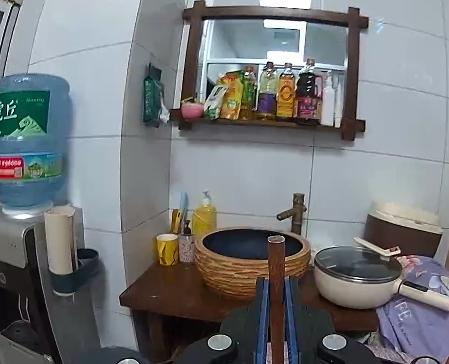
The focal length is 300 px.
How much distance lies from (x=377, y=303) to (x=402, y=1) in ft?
4.171

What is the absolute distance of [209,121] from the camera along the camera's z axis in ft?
3.705

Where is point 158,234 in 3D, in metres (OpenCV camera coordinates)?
(-0.269, 0.204, 1.161)

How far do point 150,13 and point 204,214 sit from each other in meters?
0.787

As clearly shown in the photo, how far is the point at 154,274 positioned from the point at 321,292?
1.911ft

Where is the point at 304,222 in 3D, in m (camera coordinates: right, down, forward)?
(0.324, 0.162, 1.174)

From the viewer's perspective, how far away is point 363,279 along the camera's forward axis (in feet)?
2.352

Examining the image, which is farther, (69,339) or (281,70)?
(281,70)

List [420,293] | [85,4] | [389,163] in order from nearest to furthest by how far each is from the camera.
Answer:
[420,293]
[85,4]
[389,163]

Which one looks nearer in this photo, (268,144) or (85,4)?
(85,4)

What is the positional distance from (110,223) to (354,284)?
75.4 cm

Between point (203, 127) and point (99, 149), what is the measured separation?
47.4 centimetres

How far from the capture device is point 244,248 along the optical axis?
107.5 centimetres

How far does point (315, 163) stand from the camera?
114.6cm

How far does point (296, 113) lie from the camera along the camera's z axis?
104.9 cm

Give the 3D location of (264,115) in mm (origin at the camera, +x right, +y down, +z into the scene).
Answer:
(142, -250, 1086)

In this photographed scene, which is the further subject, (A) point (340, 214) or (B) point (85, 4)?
(A) point (340, 214)

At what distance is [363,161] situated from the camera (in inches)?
43.54

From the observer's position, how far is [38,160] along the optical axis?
73.3 centimetres

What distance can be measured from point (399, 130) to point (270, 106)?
0.545 meters

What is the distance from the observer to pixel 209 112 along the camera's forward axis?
1.118 meters

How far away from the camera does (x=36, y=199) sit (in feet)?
2.492

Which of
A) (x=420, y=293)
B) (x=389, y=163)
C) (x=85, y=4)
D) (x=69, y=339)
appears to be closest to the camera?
(x=420, y=293)
